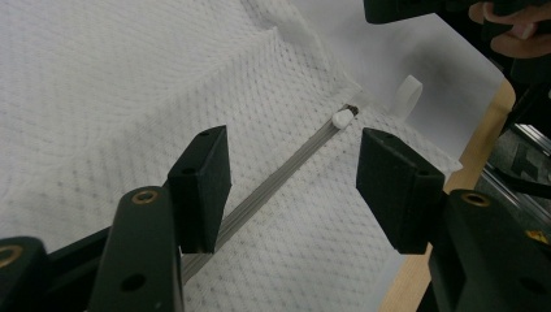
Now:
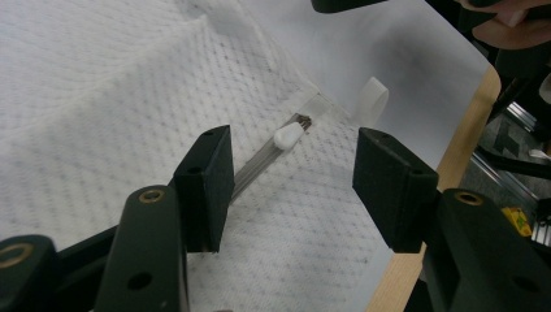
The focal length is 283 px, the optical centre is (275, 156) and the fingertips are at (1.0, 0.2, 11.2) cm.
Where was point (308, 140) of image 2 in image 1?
[357, 124]
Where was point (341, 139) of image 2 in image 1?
[382, 125]
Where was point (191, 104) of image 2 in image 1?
[260, 99]
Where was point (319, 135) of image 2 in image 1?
[365, 121]
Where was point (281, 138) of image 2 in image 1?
[338, 119]
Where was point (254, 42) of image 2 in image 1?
[313, 48]
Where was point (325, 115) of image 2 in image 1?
[368, 106]
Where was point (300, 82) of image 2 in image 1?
[348, 81]
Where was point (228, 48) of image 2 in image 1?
[291, 53]
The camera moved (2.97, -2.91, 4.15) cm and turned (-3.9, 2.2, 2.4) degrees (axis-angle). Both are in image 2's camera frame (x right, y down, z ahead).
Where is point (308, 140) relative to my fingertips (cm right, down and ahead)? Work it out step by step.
Same point in image 1: (357, 124)
Lens distortion: small
Without the rotation = (357, 124) rotated by (3.9, -2.2, -2.4) degrees = (344, 102)
Parallax in y = 102 − 140 = -38 px
Pixels from centre = 102 − 156 = -54 px
Depth = (focal length × move down − pixels from centre × move ahead) ÷ parallax = (283 × (-2.91) − (-54) × 4.15) ÷ (-38) = (-823.53 − (-224.1)) ÷ (-38) = -599.43 ÷ (-38) = 15.8 cm
Right of the camera = (x − centre x) × depth ÷ focal length = (308 − 275) × 15.8 ÷ 283 = 1.8 cm
Down from the camera = (y − centre y) × depth ÷ focal length = (140 − 156) × 15.8 ÷ 283 = -0.9 cm
Offset = (right, down, depth) − fingertips = (1.8, -0.9, 15.8) − (1.0, 0.2, 11.2) = (0.8, -1.1, 4.6) cm
Between the fingers? no
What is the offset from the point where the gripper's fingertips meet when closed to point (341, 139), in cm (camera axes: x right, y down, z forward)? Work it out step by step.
Same point in image 1: (382, 125)
Lens distortion: small
Without the rotation = (382, 125) rotated by (3.9, -2.2, -2.4) degrees = (369, 102)
Parallax in y = 102 − 139 = -37 px
Pixels from centre = 102 − 156 = -54 px
Depth = (focal length × move down − pixels from centre × move ahead) ÷ parallax = (283 × (-2.91) − (-54) × 4.15) ÷ (-37) = (-823.53 − (-224.1)) ÷ (-37) = -599.43 ÷ (-37) = 16.2 cm
Right of the camera = (x − centre x) × depth ÷ focal length = (341 − 275) × 16.2 ÷ 283 = 3.8 cm
Down from the camera = (y − centre y) × depth ÷ focal length = (139 − 156) × 16.2 ÷ 283 = -1.0 cm
Offset = (right, down, depth) − fingertips = (3.8, -1.0, 16.2) − (1.0, 0.2, 11.2) = (2.8, -1.2, 5.0) cm
Between the fingers? no
